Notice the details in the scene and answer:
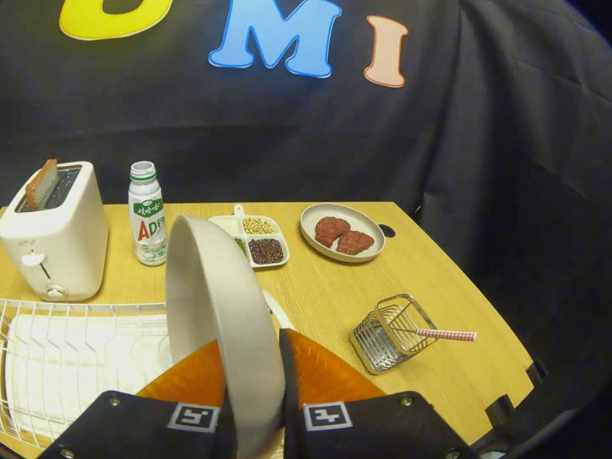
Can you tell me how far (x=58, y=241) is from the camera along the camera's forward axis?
23.7cm

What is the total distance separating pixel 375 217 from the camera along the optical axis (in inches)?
29.17

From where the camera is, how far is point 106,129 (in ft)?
1.59

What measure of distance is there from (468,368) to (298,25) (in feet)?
3.09

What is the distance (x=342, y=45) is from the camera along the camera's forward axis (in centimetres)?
63.5

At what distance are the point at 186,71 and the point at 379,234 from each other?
2.012 feet

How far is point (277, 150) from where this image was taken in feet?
2.49

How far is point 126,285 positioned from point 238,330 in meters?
0.37

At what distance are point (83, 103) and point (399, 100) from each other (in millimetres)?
949

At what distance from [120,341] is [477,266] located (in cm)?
112.5

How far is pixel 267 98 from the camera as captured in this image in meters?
0.65

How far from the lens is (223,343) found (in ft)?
0.27

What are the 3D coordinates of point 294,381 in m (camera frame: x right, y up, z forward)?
(-0.002, -0.065, 0.089)

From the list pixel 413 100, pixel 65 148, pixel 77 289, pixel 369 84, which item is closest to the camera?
pixel 77 289

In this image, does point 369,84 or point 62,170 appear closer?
point 62,170

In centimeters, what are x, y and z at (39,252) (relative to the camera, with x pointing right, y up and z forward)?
(-32.2, -3.6, 22.3)

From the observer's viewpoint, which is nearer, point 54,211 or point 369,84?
point 54,211

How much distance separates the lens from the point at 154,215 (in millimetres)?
361

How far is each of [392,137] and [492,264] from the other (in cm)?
65.1

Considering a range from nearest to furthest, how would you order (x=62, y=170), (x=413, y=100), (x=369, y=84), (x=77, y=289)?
(x=77, y=289) < (x=62, y=170) < (x=369, y=84) < (x=413, y=100)

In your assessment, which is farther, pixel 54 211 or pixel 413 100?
pixel 413 100

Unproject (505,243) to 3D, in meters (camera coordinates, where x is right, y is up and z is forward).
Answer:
(0.719, -0.059, 0.810)

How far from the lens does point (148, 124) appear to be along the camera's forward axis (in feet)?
1.76
